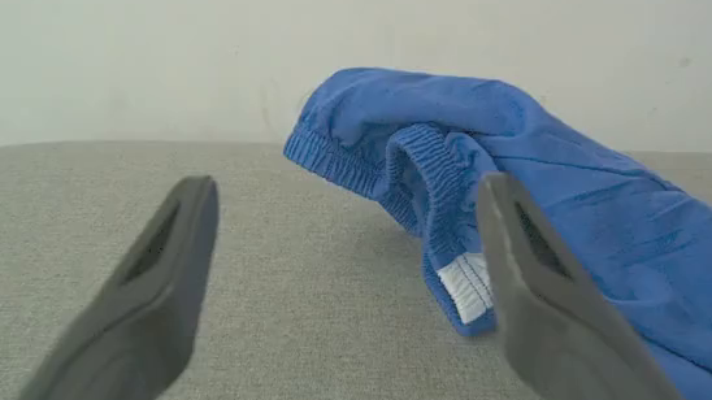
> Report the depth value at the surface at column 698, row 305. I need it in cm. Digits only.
24.5
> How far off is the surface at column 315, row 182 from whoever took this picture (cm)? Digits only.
43.4
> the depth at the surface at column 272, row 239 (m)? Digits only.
0.374
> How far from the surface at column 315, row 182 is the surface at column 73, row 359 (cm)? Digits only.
36.2
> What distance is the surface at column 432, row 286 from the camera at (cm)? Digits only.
31.0
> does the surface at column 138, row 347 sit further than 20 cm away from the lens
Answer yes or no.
No
